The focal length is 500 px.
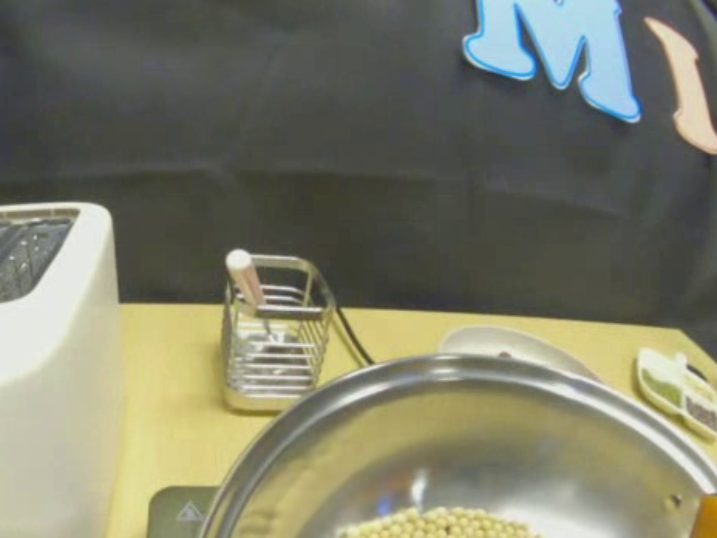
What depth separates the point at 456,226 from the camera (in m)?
0.679

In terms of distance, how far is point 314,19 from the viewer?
1.675ft

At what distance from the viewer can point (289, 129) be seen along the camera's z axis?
0.548m

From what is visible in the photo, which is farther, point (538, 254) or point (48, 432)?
point (538, 254)

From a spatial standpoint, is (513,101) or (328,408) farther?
(513,101)

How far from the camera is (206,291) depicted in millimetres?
582

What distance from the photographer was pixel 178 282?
56.1 centimetres

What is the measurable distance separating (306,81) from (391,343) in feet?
1.132

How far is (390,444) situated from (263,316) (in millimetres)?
174

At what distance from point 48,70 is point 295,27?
0.273 metres

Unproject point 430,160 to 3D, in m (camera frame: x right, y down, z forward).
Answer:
(0.103, -0.158, 0.630)

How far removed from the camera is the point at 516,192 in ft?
2.274

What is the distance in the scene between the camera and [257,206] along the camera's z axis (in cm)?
56.7

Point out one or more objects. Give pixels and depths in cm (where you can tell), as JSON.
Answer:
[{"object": "pot", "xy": [465, 449], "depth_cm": 25.3}, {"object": "wire utensil holder", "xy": [277, 333]}]

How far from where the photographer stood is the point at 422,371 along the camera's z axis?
0.241 m

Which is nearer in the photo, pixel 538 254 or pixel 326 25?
pixel 326 25

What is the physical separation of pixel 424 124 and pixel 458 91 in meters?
0.077

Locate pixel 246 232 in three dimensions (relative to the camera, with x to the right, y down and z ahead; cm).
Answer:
(-13.0, -4.9, 57.4)
